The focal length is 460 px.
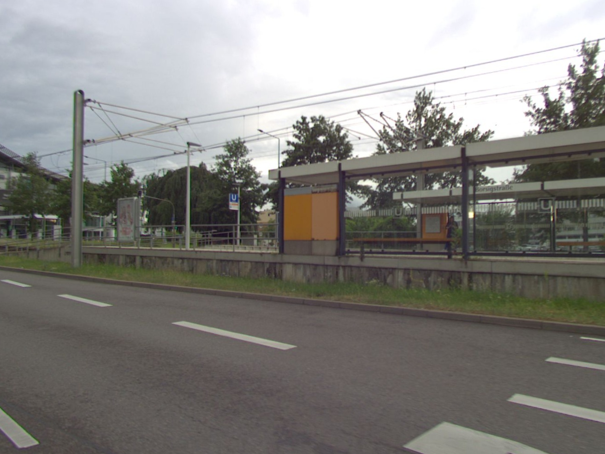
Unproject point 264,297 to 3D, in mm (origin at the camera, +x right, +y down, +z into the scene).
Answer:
(-878, 1653, 11103)

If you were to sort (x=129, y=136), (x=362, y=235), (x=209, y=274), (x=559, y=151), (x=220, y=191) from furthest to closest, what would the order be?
1. (x=220, y=191)
2. (x=129, y=136)
3. (x=209, y=274)
4. (x=362, y=235)
5. (x=559, y=151)

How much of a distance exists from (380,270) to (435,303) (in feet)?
9.94

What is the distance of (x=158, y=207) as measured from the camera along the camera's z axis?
5339 cm

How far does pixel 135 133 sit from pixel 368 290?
15.3 m

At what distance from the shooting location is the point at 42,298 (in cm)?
1211

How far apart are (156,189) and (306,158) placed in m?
24.3

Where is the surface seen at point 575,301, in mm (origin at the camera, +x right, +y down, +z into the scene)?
(5371, 1409, 8695)

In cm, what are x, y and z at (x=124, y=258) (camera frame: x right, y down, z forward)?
(-747, 128, 1996)

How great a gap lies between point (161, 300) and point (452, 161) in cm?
789

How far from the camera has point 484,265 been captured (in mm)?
10295

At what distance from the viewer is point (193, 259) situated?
17.0 metres

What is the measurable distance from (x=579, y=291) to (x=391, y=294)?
151 inches

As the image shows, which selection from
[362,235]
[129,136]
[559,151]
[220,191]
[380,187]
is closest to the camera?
[559,151]

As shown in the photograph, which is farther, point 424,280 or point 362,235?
point 362,235

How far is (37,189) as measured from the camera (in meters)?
71.1

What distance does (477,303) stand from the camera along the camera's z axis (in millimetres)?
9154

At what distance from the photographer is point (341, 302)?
9.81 metres

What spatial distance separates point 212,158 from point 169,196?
10.8 metres

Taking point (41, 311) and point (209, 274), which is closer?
point (41, 311)

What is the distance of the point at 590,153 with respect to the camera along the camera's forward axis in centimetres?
1019

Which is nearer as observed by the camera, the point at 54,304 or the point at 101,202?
the point at 54,304

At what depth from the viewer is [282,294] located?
37.4 ft
